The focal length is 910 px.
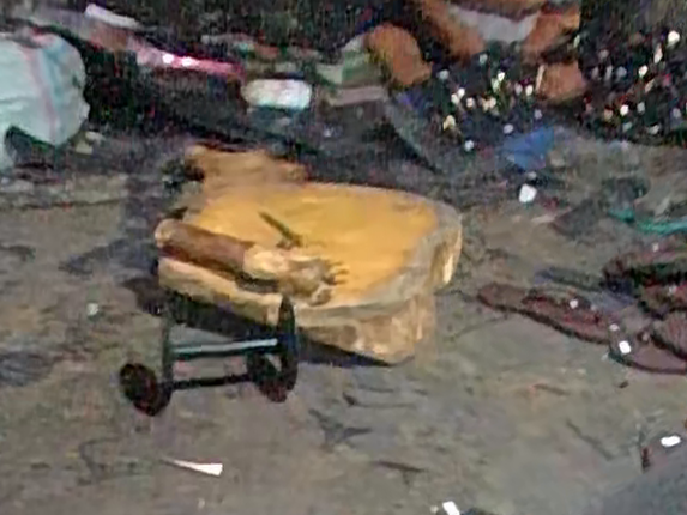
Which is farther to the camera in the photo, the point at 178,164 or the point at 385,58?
the point at 385,58

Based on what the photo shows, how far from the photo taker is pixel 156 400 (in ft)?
4.08

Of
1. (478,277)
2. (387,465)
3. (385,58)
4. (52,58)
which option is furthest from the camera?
(385,58)

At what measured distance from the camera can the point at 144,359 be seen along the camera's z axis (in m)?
1.29

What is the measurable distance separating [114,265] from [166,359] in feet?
1.08

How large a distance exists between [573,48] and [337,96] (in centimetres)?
79.6

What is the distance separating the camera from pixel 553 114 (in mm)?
2376

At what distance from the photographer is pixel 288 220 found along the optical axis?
1645 mm

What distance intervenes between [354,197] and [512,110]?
81.5cm

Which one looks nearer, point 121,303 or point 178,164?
point 121,303

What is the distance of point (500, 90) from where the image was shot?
7.665ft

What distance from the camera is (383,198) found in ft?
5.69

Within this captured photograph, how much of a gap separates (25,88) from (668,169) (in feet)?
4.86

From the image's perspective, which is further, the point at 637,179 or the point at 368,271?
the point at 637,179

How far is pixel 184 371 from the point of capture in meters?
1.25

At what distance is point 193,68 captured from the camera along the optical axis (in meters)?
2.36

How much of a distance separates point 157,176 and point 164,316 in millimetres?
485

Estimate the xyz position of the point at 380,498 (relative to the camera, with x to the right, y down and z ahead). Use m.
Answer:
(0.044, 0.283, 1.061)

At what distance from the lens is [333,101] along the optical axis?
7.723 feet

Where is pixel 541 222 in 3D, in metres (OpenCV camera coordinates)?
(0.444, -0.080, 2.016)

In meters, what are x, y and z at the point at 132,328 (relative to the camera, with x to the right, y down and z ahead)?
(-0.317, 0.108, 1.397)

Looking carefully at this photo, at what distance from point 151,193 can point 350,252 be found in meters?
0.54

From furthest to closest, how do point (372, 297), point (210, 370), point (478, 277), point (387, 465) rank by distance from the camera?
point (478, 277), point (372, 297), point (210, 370), point (387, 465)
